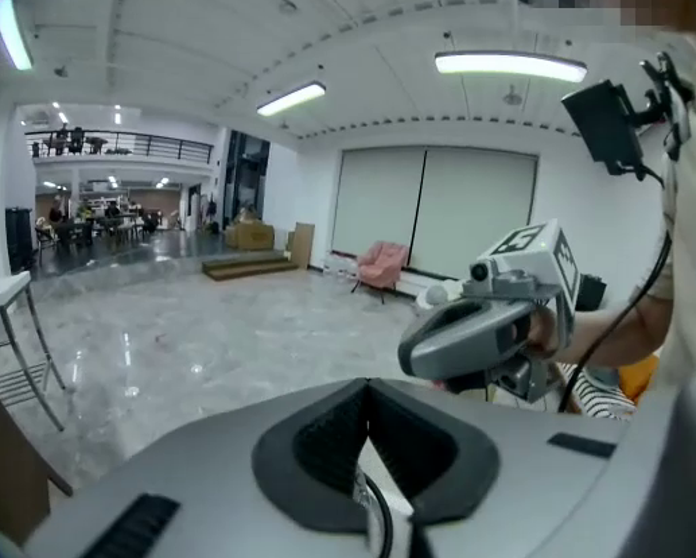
The point at column 450, row 142 and the point at column 357, row 150 differ in depth, and the closer of them is the point at column 450, row 142.
The picture puts the point at column 280, row 119 at a depth of 10 feet.
In the comparison between the point at column 218, row 252 and the point at column 378, row 314, the closer to the camera is the point at column 378, row 314.
A string stretched from the point at column 357, row 150 to the point at column 280, row 119 would measure 5 feet.
Between the point at column 244, row 225 and the point at column 415, row 258, the object deeper in the scene is the point at column 244, row 225.
The point at column 218, row 252 and the point at column 244, row 225 are 3 feet apart.
